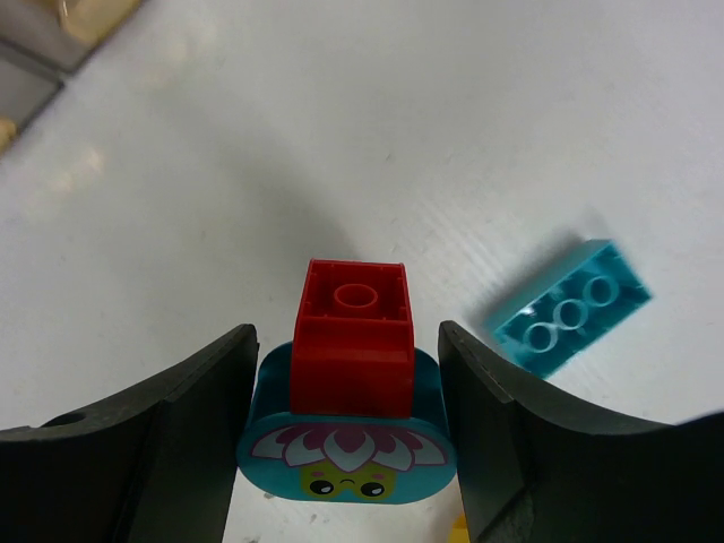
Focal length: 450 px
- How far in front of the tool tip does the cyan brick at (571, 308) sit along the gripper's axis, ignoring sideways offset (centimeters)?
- 3.0 centimeters
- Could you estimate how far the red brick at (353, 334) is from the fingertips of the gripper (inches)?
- 1.4 inches
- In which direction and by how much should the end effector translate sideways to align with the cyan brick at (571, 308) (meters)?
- 0.094 meters to the right
